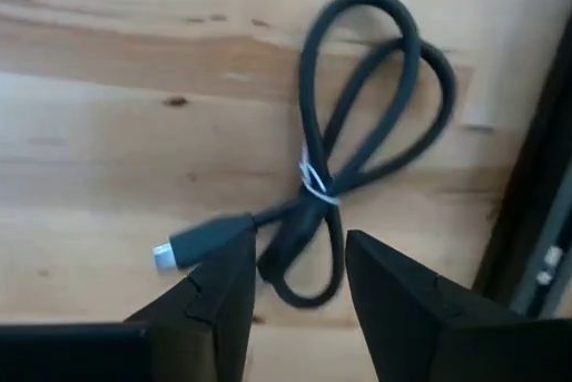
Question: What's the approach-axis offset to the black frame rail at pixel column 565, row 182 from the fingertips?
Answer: Looks like 1.9 cm.

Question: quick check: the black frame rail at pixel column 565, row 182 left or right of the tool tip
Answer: That's right.

